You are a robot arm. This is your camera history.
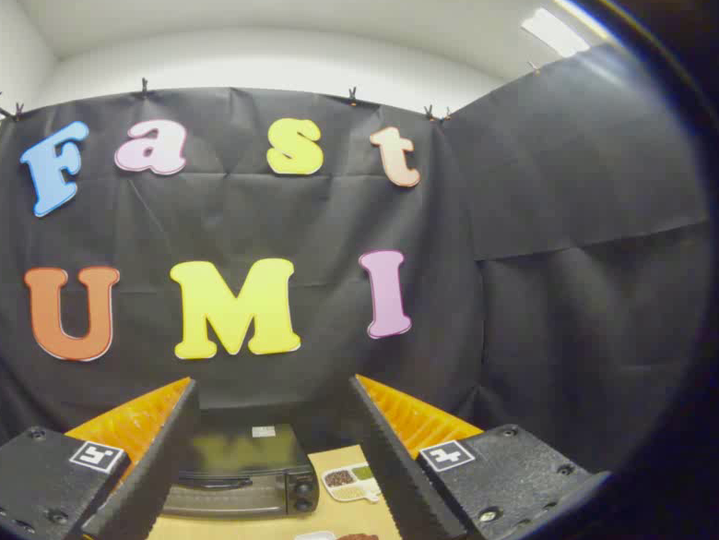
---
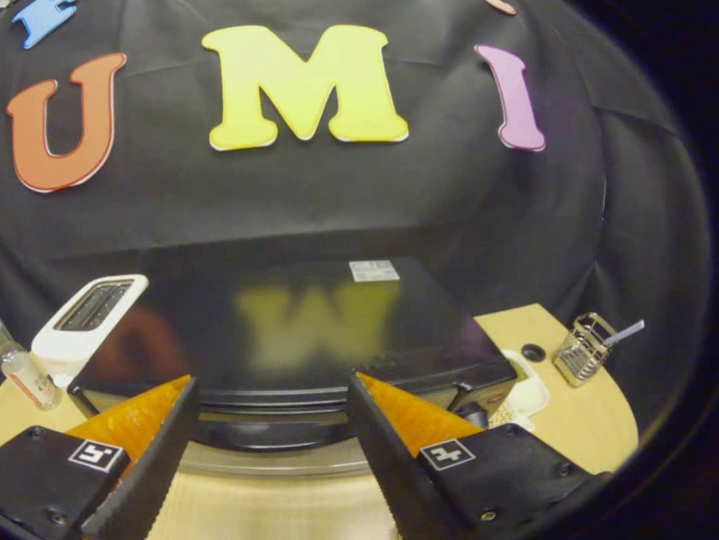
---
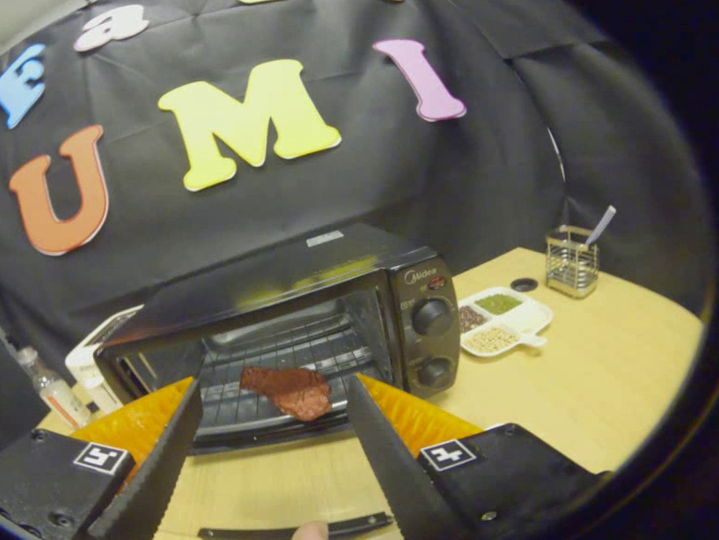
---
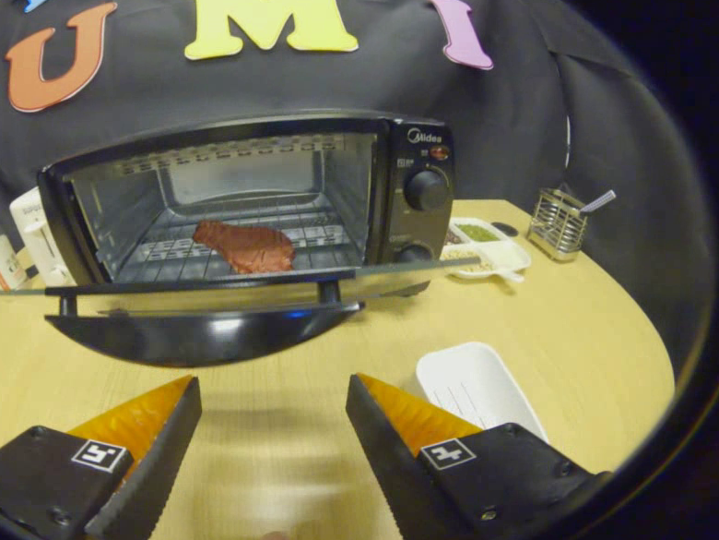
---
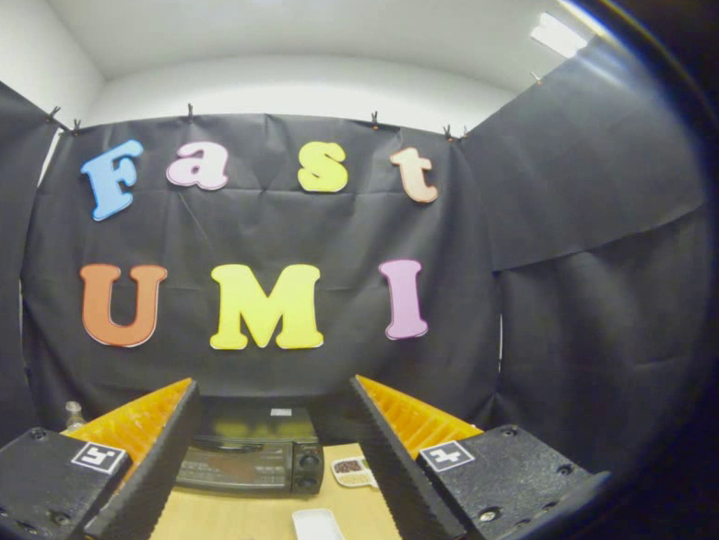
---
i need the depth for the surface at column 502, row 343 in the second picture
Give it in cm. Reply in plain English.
Depth: 39.4 centimetres.
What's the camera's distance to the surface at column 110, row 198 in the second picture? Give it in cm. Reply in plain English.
Close to 39.9 centimetres.
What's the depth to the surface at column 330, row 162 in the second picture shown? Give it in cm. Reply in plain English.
I'd say 51.4 centimetres.
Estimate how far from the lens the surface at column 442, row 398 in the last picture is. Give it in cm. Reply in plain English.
Close to 99.7 centimetres.
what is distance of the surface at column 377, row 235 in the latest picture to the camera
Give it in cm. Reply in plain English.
About 104.8 centimetres from the camera.
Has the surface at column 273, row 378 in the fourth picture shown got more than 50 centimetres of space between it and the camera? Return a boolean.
False
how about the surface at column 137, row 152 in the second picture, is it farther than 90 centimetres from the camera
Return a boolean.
False
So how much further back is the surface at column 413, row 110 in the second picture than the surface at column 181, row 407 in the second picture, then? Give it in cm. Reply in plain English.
It's 41.7 centimetres deeper.
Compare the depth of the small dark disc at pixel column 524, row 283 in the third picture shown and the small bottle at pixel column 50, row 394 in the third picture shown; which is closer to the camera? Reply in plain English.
The small bottle is the nearer one.
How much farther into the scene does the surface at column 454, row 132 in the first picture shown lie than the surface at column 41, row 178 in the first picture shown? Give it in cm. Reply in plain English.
Close to 67.7 centimetres.
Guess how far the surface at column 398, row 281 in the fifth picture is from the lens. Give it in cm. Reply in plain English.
Approximately 103.6 centimetres.
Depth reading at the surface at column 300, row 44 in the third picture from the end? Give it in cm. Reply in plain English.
52.5 centimetres from the camera.
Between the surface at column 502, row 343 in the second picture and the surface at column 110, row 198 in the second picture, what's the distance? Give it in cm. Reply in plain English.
74.0 centimetres
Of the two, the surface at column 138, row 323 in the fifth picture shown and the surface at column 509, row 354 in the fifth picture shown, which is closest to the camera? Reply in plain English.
The closer one is the surface at column 138, row 323 in the fifth picture shown.
